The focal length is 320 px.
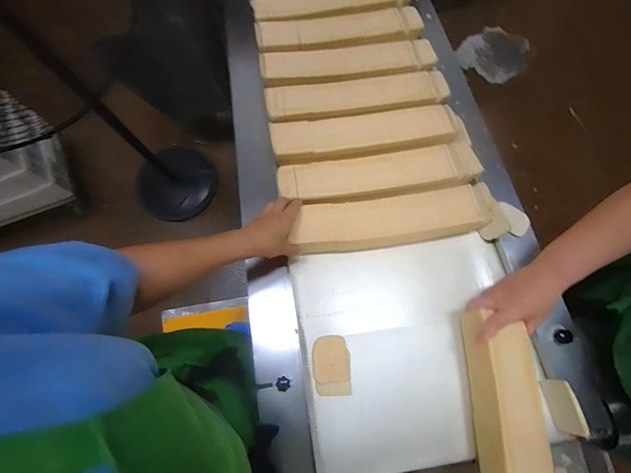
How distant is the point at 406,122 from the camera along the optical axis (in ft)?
2.126

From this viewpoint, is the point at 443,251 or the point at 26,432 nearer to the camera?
the point at 26,432

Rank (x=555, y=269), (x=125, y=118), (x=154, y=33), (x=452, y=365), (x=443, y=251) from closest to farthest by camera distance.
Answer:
(x=555, y=269) → (x=452, y=365) → (x=443, y=251) → (x=154, y=33) → (x=125, y=118)

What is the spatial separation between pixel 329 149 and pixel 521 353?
470 millimetres

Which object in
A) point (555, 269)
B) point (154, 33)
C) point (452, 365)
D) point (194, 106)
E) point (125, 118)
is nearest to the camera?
point (555, 269)

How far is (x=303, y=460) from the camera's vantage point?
1.582 feet

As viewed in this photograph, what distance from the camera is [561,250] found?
18.36 inches

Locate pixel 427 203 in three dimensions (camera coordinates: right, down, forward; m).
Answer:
(0.205, -0.061, 0.585)

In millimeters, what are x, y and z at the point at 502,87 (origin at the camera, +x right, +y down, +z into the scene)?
(1103, -883, 1878)

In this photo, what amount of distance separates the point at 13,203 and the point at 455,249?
5.699ft

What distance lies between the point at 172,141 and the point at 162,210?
0.351 m

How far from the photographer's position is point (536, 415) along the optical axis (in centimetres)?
44.7

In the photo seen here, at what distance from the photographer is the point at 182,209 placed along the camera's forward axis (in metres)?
1.604

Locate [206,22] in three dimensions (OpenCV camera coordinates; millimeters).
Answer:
(-408, -798, 1189)

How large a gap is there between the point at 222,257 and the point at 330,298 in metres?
0.233

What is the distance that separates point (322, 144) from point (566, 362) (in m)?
0.574

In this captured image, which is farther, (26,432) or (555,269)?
(555,269)

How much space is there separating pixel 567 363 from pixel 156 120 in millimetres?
1631

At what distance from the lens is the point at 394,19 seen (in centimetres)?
77.3

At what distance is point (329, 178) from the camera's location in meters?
0.607

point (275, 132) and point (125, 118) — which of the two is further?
point (125, 118)

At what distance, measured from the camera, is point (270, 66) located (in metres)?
0.715

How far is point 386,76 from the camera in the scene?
70.8 cm
